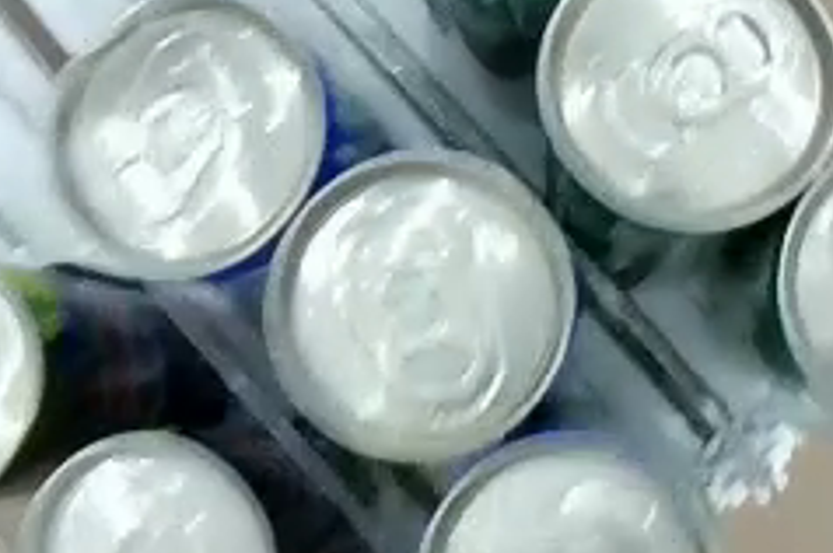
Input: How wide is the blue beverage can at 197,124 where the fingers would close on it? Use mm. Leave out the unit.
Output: 49
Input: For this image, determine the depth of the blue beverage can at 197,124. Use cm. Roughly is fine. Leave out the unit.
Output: 21
